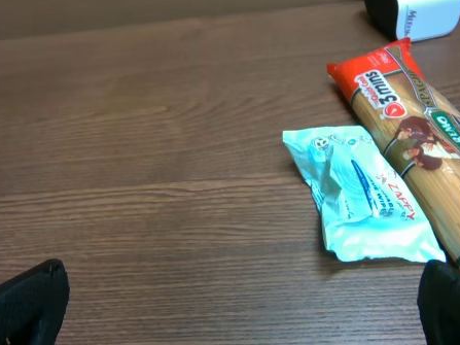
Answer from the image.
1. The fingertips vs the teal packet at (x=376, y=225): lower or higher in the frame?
The fingertips are lower in the frame.
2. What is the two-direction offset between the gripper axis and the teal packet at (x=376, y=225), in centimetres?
In the gripper's frame, pointing the fingers straight at the teal packet at (x=376, y=225) calls for a shift of 9.8 cm to the right and 7.1 cm down.
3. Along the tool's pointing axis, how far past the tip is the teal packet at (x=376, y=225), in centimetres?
To be level with the teal packet at (x=376, y=225), the gripper must still advance 12.0 cm.
